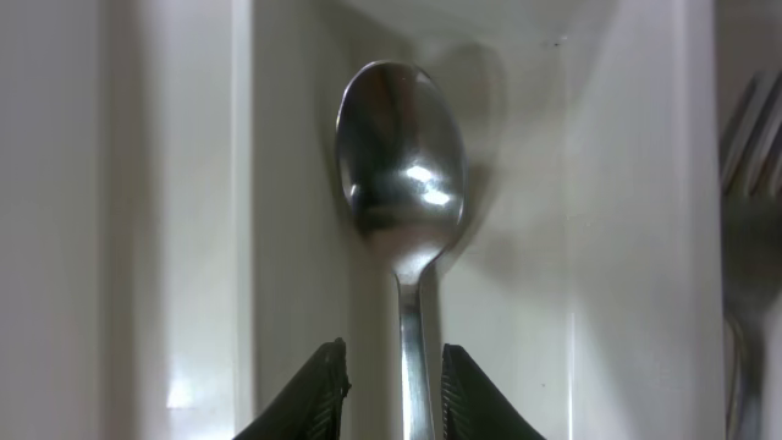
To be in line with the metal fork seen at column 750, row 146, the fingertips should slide 11 cm to the right.
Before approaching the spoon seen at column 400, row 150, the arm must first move 0 cm to the right and 4 cm up.
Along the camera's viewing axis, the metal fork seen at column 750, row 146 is 12 cm out.
